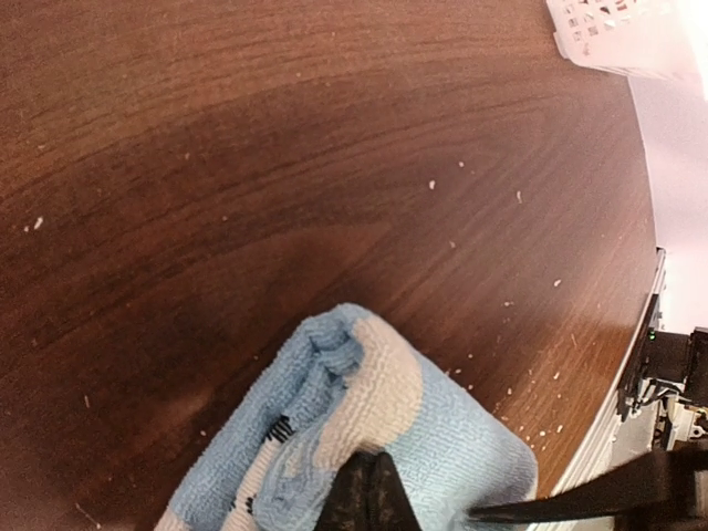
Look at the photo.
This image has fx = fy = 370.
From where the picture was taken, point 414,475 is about 9.5 centimetres away.
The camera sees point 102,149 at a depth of 7.3 centimetres.
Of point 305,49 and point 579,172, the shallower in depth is point 305,49.
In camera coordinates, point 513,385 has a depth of 18.7 centimetres.
